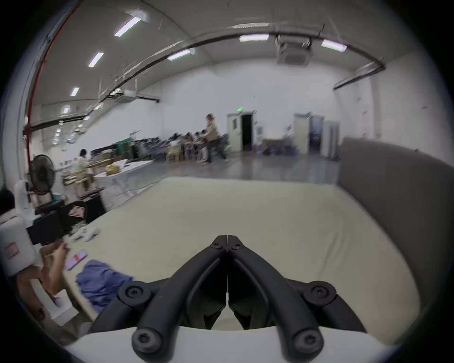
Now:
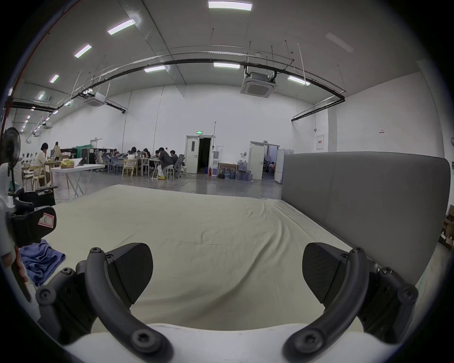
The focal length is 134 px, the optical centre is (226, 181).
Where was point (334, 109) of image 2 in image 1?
[376, 77]
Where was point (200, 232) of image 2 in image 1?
[269, 233]
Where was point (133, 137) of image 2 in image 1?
[172, 122]
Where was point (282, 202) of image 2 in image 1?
[338, 189]
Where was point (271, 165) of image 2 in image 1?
[316, 137]
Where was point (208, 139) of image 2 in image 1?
[249, 115]
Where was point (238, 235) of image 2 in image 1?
[305, 235]
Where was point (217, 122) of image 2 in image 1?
[256, 96]
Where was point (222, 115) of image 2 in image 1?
[260, 89]
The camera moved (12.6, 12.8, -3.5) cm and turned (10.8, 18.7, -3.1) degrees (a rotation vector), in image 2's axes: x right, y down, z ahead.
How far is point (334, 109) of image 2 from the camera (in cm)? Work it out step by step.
Same point in image 1: (376, 77)
Lens distortion: too large to triangulate
Estimated depth ~ 573.7 cm
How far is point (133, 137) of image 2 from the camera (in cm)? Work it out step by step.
Same point in image 1: (172, 122)
Lens distortion: too large to triangulate
Estimated depth ~ 671.1 cm
